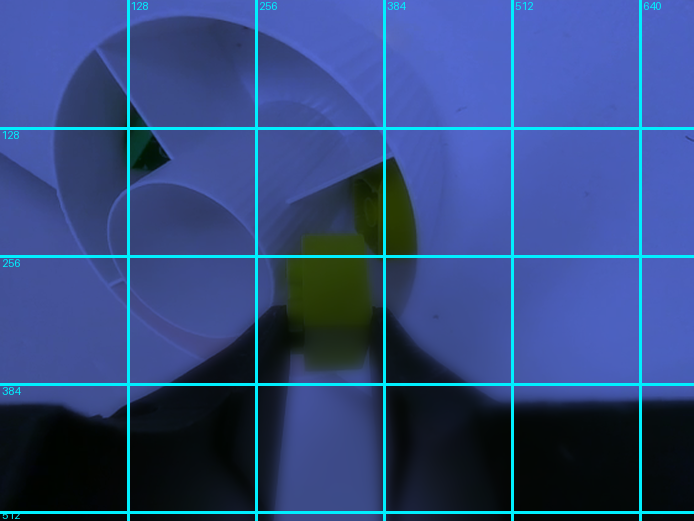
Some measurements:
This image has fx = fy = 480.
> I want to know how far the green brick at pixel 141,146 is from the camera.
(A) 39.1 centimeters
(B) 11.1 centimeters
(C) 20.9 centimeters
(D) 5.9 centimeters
(C)
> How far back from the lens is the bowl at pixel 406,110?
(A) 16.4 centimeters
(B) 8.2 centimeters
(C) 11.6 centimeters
(A)
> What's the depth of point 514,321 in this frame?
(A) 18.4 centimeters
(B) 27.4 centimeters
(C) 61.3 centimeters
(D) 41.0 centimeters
(B)
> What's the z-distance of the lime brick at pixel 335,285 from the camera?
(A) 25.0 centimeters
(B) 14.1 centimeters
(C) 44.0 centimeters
(B)
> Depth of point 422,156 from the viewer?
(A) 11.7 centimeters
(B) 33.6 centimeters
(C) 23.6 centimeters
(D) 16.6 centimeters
(D)
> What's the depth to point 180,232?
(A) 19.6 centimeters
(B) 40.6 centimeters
(A)
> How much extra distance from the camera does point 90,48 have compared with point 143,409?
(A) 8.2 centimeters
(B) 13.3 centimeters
(A)
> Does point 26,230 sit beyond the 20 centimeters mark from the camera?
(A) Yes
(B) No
(A)
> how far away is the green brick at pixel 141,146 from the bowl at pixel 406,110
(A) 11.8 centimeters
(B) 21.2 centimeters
(A)
